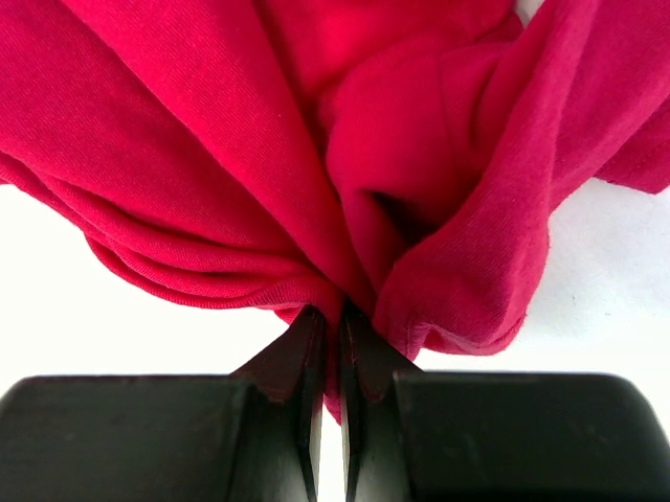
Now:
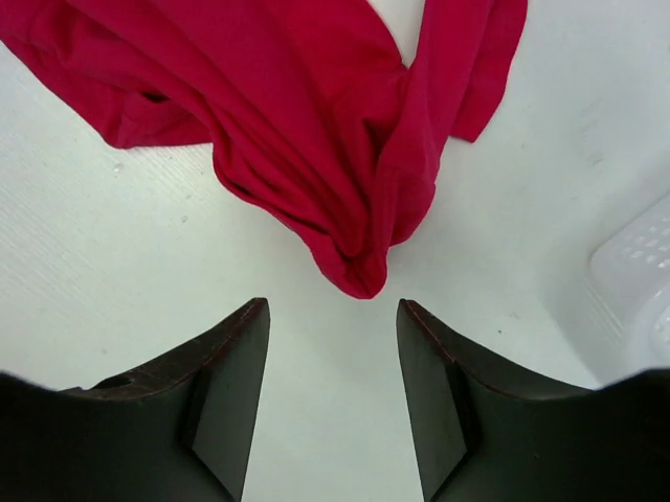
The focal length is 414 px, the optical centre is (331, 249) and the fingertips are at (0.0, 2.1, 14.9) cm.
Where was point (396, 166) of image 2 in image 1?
[420, 314]
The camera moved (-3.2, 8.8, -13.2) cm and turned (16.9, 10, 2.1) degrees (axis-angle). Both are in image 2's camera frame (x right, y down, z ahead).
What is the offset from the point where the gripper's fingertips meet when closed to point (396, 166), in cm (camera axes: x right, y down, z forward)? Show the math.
Match in image 1: (420, 314)
Lens distortion: small
Corrected for the turn = (420, 314) rotated by (-16.9, -10, -2.1) degrees = (356, 444)
Parallax in y = 444 - 166 = 278 px
Pixels from centre = 444 - 249 = 195 px
Depth = (focal length * move down - pixels from centre * move ahead) / parallax = (414 * 8.8 - 195 * (-13.2)) / 278 = (3643.2 - (-2574)) / 278 = 6217.2 / 278 = 22.4 cm
Right of the camera = (x - centre x) * depth / focal length = (396 - 331) * 22.4 / 414 = 3.5 cm
Down from the camera = (y - centre y) * depth / focal length = (166 - 249) * 22.4 / 414 = -4.5 cm
From the fingertips = (right, down, depth) - fingertips = (3.5, -4.5, 22.4) - (0.0, 2.1, 14.9) = (3.5, -6.6, 7.5) cm
Would the fingertips close on that exact spot? no
